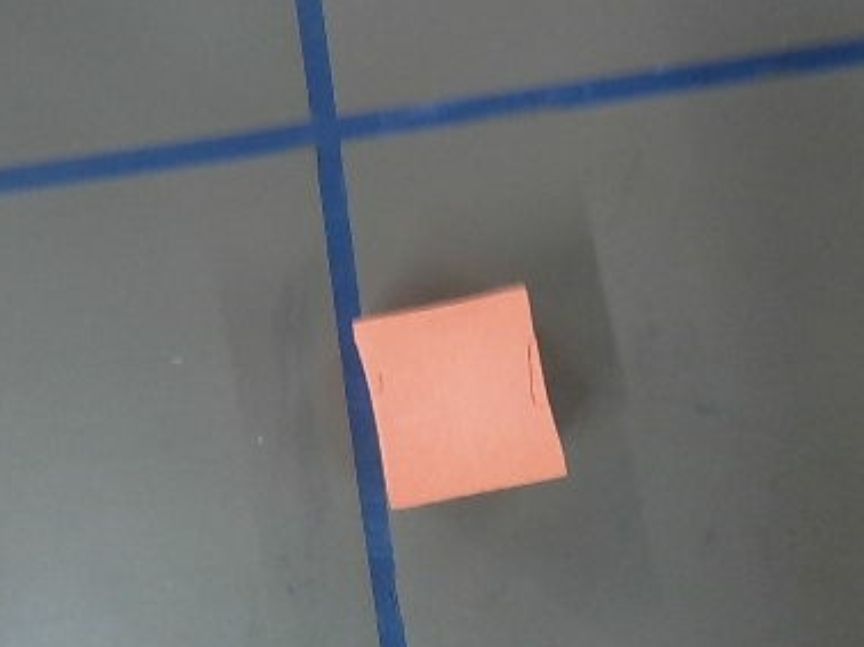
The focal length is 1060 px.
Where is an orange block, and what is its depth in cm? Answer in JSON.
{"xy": [456, 380], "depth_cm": 35.2}
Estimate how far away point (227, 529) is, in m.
0.41
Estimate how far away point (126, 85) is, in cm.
40.8
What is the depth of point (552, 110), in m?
0.40
